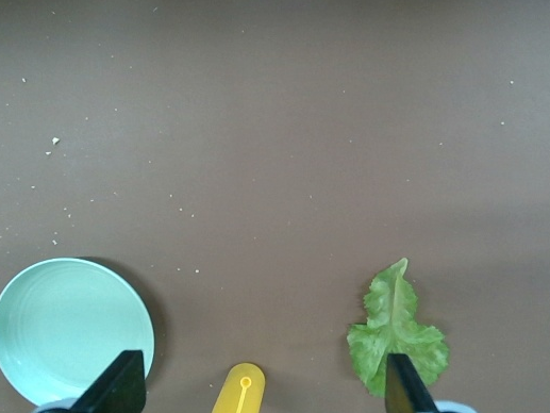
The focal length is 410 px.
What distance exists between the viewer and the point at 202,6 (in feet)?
1.543

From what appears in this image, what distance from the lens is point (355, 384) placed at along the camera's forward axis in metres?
0.500

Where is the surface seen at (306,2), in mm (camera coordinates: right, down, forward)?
(36, -227, 459)

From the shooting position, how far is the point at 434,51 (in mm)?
452

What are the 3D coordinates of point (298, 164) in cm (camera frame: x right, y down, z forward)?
(2.8, -4.9, 47.8)

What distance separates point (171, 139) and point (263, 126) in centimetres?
10.9

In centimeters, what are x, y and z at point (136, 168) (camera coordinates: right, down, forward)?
(-16.3, -4.5, 49.6)

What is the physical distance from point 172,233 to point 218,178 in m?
0.087

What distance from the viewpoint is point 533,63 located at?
0.444m

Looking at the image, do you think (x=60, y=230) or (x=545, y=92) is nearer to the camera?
(x=545, y=92)

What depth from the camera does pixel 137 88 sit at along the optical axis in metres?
0.486

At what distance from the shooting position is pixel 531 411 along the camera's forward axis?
484mm

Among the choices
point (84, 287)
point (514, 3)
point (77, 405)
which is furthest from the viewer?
point (84, 287)

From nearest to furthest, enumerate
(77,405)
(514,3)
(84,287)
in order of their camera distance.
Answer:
(77,405) < (514,3) < (84,287)

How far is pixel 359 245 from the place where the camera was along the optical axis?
48.2 centimetres

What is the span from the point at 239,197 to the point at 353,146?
145 millimetres

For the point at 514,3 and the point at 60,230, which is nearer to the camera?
the point at 514,3

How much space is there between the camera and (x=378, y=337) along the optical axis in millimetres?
476

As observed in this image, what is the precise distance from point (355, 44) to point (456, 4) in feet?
0.390

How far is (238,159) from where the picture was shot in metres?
0.484

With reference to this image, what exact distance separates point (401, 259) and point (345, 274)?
0.069 metres

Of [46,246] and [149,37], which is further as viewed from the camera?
[46,246]

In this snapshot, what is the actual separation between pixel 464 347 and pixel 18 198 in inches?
22.47
